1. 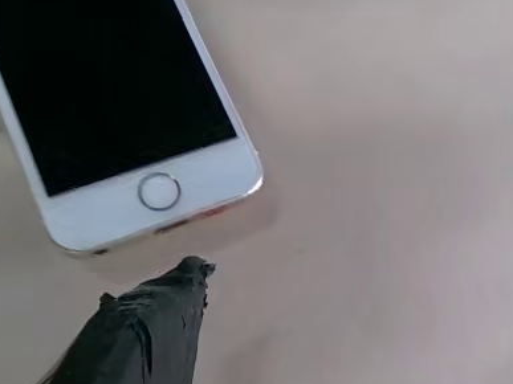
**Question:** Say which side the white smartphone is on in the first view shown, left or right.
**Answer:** left

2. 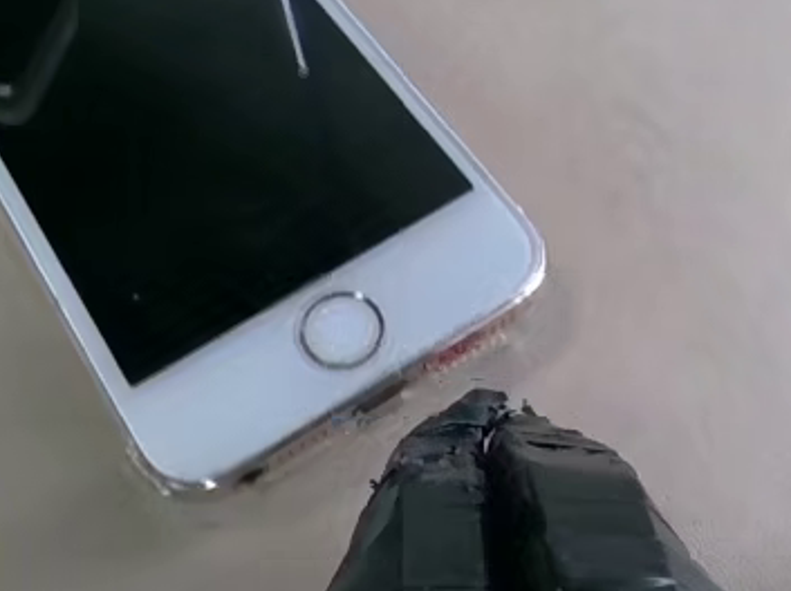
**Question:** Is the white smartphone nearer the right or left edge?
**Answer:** left

